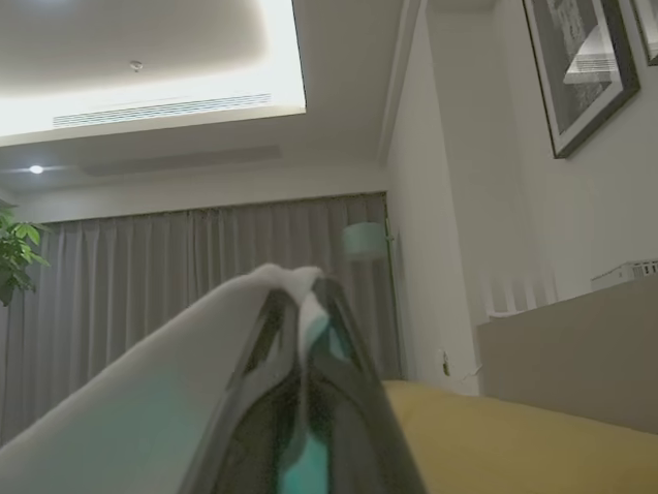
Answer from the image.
Operator: I'd like the distance from the camera to the surface at 640,50. Answer in a sentence.
Robot: The depth is 1.2 meters.
Operator: Identify the one closer to the camera: the surface at 202,76 or the surface at 143,164. Tell me briefly.
Robot: The surface at 202,76, it seems.
Operator: What depth would a depth sensor at the camera report for the surface at 115,90? Tell me briefly.
Robot: Looks like 3.1 meters.
Operator: Is the camera closer to the surface at 260,137 than to the surface at 466,75?
Robot: nope
Operator: From where this photo was taken, how far away is the surface at 139,105? Tell me briefly.
Robot: Depth: 3.2 meters.
Operator: What's the length of the vector from the surface at 466,75 to the surface at 115,90? Answer in a sentence.
Robot: The distance is about 2.1 meters.
